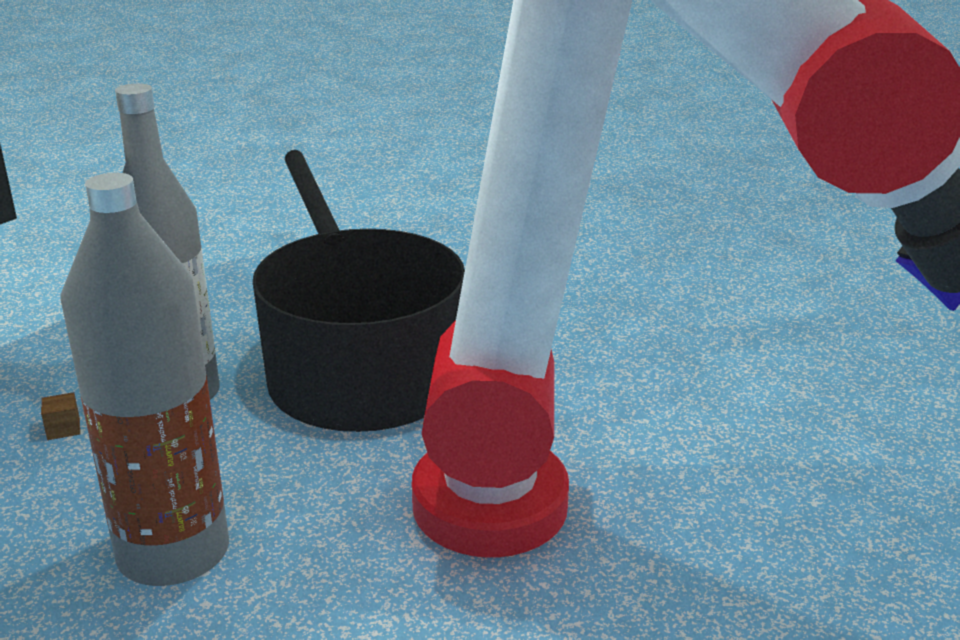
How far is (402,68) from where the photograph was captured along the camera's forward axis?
2.008m

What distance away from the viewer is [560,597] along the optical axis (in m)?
0.818

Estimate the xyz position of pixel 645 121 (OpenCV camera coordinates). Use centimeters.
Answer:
(26.7, -32.0, 175.8)

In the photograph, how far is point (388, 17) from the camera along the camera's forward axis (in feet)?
7.661

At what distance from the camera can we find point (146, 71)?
1.983 m

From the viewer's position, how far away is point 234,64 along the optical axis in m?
2.025

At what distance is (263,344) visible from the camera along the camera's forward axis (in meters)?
1.021

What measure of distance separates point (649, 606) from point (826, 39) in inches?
16.62

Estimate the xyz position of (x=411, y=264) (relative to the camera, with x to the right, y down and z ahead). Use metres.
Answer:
(-0.071, -0.057, 1.122)

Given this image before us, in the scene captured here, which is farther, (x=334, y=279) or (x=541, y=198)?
(x=334, y=279)

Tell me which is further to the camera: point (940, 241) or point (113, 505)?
point (113, 505)

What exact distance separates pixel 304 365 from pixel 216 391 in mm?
129

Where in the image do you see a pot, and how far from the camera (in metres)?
[353, 289], 1.145 metres

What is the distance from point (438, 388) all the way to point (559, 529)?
0.167 meters

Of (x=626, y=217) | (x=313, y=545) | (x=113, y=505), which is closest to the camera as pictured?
(x=113, y=505)

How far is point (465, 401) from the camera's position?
79.4 centimetres

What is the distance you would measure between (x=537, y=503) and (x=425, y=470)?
9.9 centimetres

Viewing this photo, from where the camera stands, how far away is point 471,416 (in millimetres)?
800
